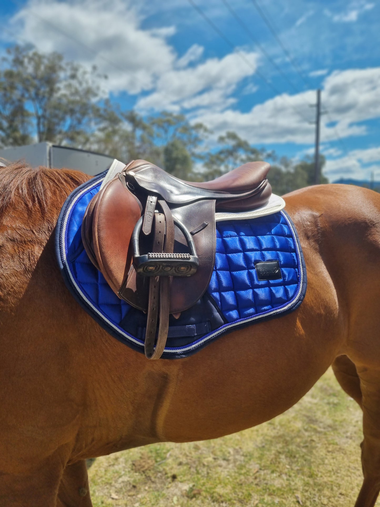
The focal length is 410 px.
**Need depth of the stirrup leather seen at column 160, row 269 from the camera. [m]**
0.971 meters

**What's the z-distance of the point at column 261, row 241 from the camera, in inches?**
47.9 inches

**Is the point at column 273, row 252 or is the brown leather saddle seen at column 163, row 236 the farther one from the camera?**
The point at column 273, row 252

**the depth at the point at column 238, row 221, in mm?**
1227 millimeters

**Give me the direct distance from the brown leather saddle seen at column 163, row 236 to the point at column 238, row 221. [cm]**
30.0 centimeters

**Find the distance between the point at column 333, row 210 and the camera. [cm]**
138.7 centimeters

